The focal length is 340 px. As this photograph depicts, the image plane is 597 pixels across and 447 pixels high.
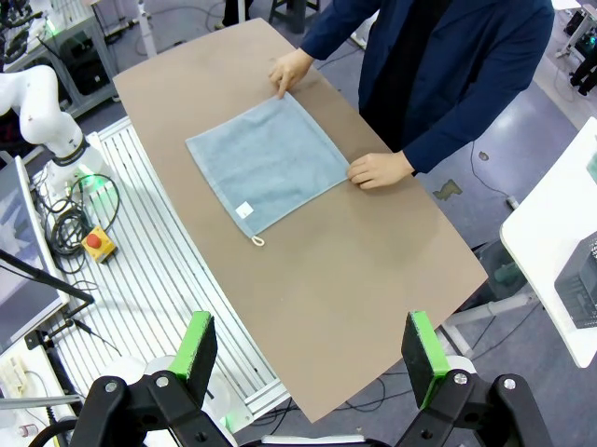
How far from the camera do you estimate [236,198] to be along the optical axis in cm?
83.1

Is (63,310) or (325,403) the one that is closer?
(325,403)

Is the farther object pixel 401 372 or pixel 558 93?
pixel 558 93

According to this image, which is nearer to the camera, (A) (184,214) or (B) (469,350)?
(A) (184,214)

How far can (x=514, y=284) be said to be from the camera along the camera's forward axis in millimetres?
1291

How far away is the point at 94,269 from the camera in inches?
33.98

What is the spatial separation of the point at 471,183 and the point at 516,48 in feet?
5.310

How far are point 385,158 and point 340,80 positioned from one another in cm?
165.9

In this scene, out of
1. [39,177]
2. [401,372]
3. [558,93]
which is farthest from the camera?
[558,93]

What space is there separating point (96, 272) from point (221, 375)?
47.0 cm

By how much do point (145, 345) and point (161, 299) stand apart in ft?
0.453

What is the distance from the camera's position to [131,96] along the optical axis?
3.035 feet

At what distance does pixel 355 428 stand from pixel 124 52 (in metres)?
2.981

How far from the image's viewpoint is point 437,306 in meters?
0.782

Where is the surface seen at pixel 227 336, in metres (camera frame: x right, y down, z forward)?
(-0.189, 0.275, 0.843)

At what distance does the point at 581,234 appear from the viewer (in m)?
0.923

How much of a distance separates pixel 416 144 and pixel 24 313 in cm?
118.3

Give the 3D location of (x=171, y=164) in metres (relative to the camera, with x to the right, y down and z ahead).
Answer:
(-0.343, -0.179, 0.849)

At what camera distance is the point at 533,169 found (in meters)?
2.146

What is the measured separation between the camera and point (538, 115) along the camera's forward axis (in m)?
2.425

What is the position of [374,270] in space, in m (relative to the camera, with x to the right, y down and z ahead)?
(0.180, 0.095, 0.801)

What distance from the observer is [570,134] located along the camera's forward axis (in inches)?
95.59

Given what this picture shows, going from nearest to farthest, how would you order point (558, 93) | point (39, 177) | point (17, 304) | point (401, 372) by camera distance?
point (17, 304)
point (39, 177)
point (401, 372)
point (558, 93)
